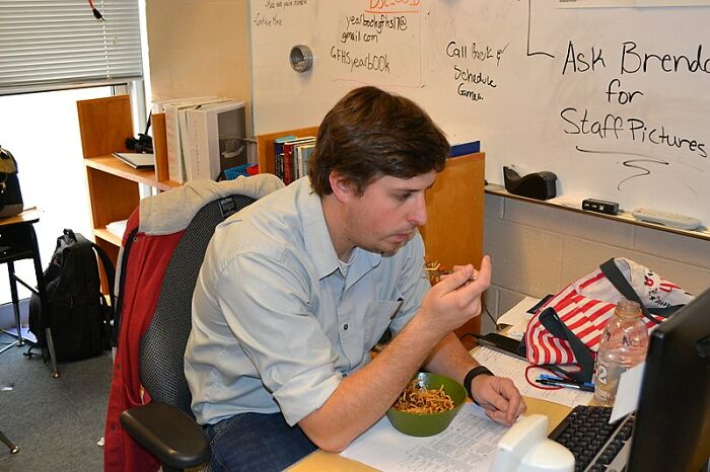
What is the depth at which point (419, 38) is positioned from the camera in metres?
2.27

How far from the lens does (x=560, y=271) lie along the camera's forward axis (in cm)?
211

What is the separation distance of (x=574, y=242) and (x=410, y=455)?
3.41 ft

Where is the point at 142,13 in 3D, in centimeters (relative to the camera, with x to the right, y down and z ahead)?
(-103, -108, 361)

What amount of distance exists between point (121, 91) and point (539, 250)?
2.45 metres

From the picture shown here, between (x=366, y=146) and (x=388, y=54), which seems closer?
(x=366, y=146)

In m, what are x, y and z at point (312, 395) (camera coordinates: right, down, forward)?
(-0.07, 0.27, 1.26)

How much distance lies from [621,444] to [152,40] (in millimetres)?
2934

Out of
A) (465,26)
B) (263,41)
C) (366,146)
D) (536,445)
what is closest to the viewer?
(536,445)

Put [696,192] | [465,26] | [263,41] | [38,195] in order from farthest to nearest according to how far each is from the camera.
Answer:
[38,195]
[263,41]
[465,26]
[696,192]

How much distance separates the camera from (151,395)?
4.99 feet

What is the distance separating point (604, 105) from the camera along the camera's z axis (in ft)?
6.22

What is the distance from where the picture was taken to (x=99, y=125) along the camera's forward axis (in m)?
3.49

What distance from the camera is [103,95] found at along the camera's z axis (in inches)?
147

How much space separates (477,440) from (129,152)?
2.69m

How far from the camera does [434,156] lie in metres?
1.36

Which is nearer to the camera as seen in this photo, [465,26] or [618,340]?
[618,340]

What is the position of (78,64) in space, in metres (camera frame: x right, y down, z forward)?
(-1.29, -0.80, 3.48)

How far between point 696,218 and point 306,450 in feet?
3.58

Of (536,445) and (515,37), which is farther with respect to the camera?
(515,37)

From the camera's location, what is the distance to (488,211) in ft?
7.40

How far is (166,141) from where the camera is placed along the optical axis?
300 centimetres

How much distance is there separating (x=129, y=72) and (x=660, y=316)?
2896mm
